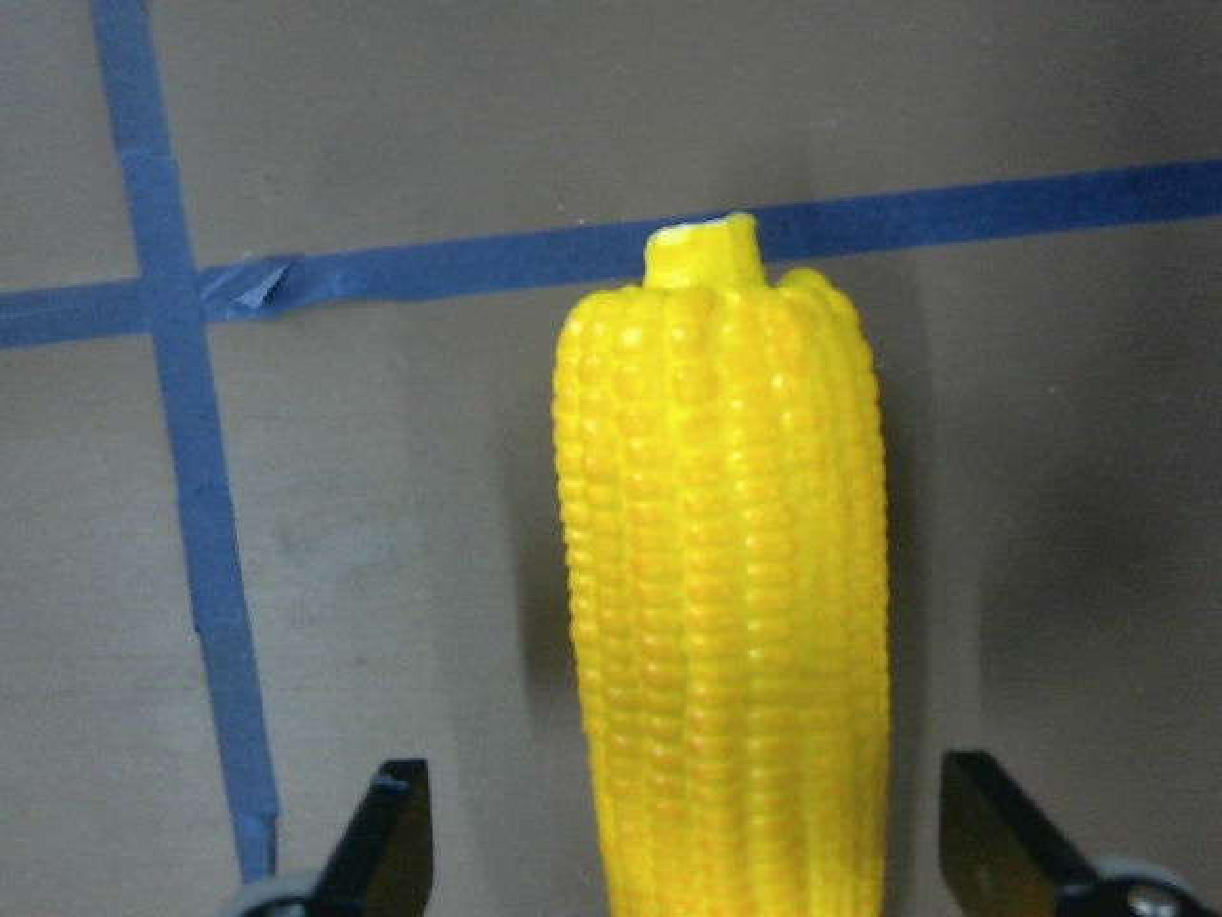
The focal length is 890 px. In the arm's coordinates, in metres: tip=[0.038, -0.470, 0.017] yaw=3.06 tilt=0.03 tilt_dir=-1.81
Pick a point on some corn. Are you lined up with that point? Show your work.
Corn: pixel (718, 444)
Going straight down, the gripper lands at: (681, 780)
Offset right in the picture ≈ 0.004 m
Offset up in the picture ≈ 0.063 m
Picture right, in the arm's axes = (cos(yaw), sin(yaw)) = (cos(3.06), sin(3.06)) = (-0.997, 0.082)
Picture up, in the arm's axes = (-sin(yaw), cos(yaw)) = (-0.082, -0.997)
Move = offset right · picture right + offset up · picture up = 0.004 · (-0.997, 0.082) + 0.063 · (-0.082, -0.997) = (-0.009, -0.062) m
Target = tip + move = (0.038, -0.470) + (-0.009, -0.062) = (0.029, -0.532) m
Distance to move = √((-0.009)² + (-0.062)²) = 0.063 m
Lined up (within 0.02 m)? 0.063 ≥ 0.02, so no
